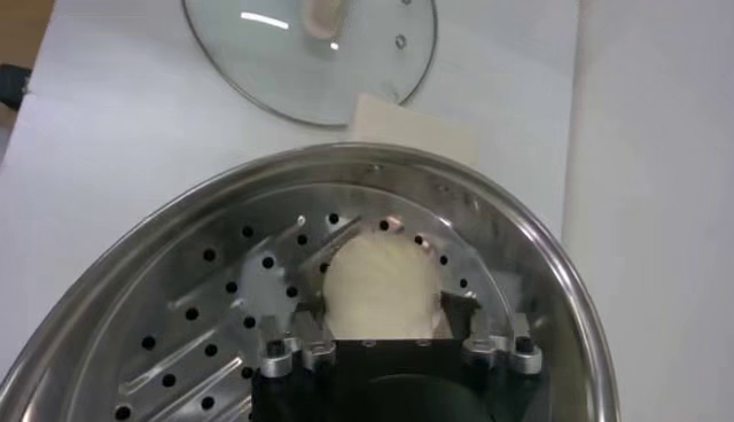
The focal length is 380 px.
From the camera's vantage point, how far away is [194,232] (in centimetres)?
21.4

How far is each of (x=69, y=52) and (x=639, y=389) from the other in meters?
0.74

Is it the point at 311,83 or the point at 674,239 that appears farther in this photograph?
the point at 674,239

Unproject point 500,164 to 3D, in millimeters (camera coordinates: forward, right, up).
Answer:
(479, 166, 68)

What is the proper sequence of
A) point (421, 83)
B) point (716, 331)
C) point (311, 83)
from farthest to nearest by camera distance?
point (716, 331) > point (421, 83) > point (311, 83)

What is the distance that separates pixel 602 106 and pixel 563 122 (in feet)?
0.17

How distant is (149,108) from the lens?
34.9 cm

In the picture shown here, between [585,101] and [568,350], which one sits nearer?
[568,350]

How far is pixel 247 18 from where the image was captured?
38.5cm

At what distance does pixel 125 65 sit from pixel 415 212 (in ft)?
0.99

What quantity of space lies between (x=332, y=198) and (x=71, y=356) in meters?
0.15

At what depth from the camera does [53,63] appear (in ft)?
1.07

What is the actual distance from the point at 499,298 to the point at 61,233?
1.181 feet

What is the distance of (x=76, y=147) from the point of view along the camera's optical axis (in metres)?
0.33

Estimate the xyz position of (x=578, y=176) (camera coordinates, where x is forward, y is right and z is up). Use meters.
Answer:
(0.517, 0.287, 0.058)

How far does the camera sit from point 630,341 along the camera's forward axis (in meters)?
0.46

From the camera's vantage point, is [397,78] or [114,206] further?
[397,78]

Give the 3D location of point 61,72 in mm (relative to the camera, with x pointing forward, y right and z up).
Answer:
(327, -270, 127)

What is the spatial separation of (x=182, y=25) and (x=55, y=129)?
14.8cm

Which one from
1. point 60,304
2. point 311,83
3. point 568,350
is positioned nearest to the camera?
point 60,304

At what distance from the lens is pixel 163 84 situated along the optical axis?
0.35 meters

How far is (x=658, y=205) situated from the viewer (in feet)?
1.46

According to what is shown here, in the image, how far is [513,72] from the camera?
49.5 cm
